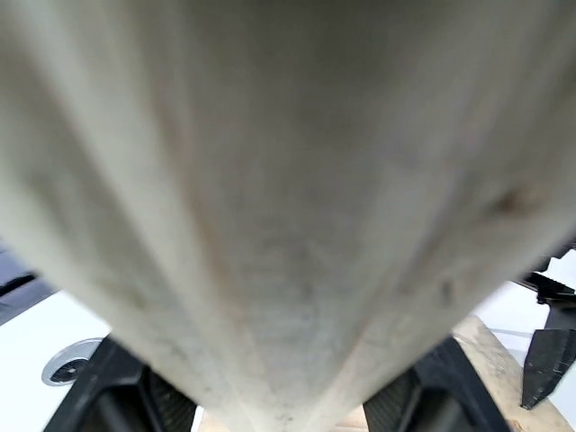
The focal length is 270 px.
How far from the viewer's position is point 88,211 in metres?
0.064

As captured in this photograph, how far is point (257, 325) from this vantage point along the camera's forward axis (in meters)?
0.065

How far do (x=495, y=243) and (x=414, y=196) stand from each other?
0.022m

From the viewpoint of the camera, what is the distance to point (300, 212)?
64 mm

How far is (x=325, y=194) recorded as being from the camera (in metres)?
0.064

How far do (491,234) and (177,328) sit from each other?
7.8 cm

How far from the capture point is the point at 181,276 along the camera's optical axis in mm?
64

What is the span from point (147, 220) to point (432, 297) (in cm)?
6.8

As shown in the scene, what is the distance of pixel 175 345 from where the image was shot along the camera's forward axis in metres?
0.067

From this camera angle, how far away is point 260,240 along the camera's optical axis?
65 mm

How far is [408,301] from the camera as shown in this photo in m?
0.063

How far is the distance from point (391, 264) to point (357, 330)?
1.8cm

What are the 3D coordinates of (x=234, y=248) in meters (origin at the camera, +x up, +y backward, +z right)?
(-0.003, -0.065, -0.013)

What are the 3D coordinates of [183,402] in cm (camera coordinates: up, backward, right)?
(-4.6, -7.6, -2.9)

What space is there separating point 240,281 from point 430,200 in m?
0.048

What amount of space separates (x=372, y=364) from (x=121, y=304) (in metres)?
0.061

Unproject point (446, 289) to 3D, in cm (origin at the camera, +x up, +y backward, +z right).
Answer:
(-1.2, -6.3, 3.6)

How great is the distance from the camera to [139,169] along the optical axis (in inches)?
2.76
